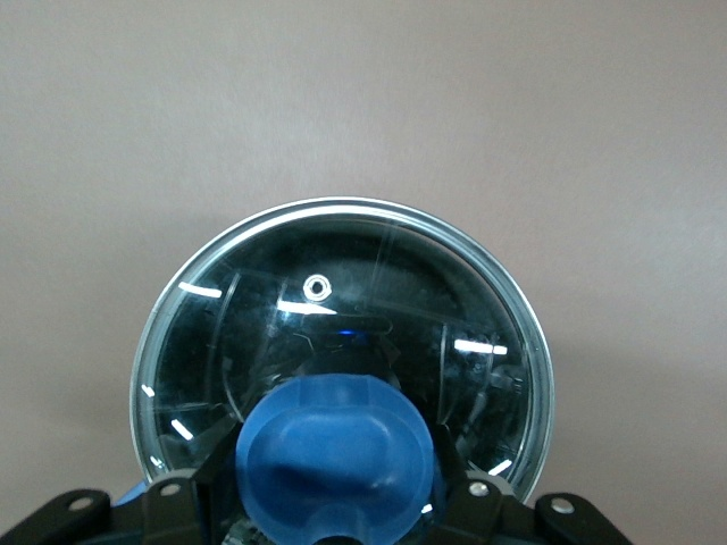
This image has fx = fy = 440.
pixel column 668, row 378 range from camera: 0.282 m
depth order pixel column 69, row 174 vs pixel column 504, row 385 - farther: pixel column 69, row 174
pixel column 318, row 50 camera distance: 0.256 m
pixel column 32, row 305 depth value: 0.268 m
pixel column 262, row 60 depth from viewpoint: 0.256 m
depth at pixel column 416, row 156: 0.264 m
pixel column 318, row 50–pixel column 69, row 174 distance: 0.165 m
